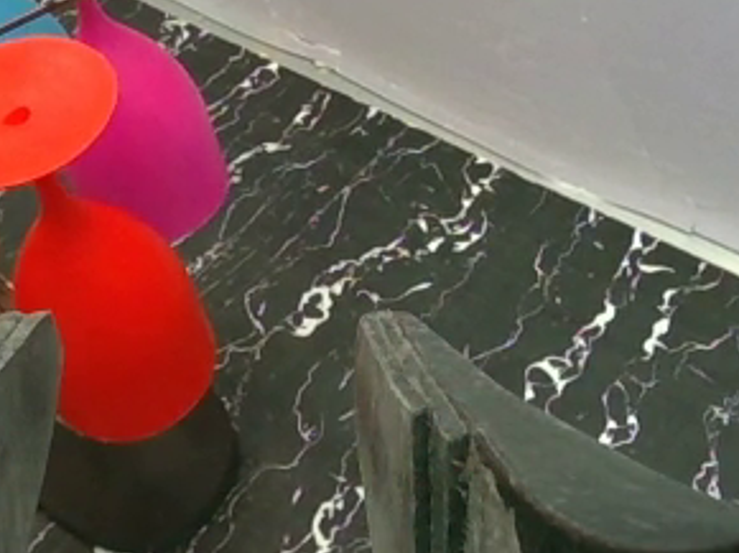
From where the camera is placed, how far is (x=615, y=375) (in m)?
0.643

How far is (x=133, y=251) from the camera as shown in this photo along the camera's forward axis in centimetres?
40.0

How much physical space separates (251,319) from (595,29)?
297 millimetres

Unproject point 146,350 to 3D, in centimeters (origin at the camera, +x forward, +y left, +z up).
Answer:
(41.1, 9.3, -3.1)

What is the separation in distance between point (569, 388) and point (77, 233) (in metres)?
0.359

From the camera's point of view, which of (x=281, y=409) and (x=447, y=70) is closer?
(x=281, y=409)

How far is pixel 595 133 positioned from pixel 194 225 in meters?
0.336

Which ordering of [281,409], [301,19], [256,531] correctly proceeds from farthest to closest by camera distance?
[301,19], [281,409], [256,531]

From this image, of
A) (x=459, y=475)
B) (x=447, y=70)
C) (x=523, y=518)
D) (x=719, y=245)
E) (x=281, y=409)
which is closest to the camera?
(x=523, y=518)

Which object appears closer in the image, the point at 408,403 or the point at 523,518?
the point at 523,518

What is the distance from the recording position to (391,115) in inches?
31.30

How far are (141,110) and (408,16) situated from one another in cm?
35.1

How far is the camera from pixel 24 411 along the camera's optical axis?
0.134 meters

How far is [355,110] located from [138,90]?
36.7 cm

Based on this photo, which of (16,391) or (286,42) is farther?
(286,42)

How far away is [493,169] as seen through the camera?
2.470ft

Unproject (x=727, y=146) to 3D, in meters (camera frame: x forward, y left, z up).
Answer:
(0.660, -0.225, 0.083)

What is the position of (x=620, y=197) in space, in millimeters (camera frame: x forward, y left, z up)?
(724, -174, 56)

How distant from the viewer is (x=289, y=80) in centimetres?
83.1

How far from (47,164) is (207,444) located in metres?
0.325

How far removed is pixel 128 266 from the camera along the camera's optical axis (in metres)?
0.397

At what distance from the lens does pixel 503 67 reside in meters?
0.730

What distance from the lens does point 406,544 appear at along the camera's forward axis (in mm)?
123
